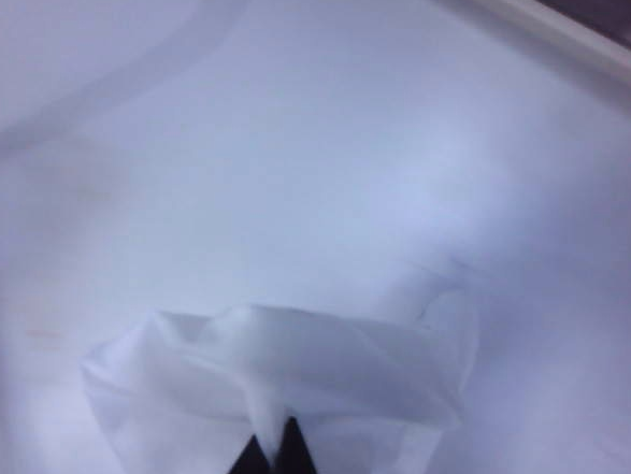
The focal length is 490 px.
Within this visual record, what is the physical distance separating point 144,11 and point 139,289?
13.6cm

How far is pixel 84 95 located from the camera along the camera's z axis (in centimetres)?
24.6

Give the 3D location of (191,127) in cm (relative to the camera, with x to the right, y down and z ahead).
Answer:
(-5.8, -5.2, 23.1)

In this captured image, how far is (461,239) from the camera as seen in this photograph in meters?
0.199

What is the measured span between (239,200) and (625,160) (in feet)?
0.520

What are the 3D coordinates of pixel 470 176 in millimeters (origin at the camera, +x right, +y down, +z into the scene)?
(64, -25, 200)

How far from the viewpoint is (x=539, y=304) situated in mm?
191

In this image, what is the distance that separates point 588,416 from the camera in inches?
7.27

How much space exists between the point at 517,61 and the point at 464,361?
4.86 inches

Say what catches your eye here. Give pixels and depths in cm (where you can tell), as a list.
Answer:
- wet wipes (298, 358)
- pale table (298, 139): 21.8 cm

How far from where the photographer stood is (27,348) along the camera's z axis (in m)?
0.243

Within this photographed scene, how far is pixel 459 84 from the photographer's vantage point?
0.667 ft

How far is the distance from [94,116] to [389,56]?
5.75 inches

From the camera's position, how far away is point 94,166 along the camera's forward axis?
0.793 feet

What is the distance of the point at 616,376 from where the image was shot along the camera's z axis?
18.3 cm

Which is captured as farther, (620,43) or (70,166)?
(70,166)

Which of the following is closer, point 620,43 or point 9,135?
point 620,43
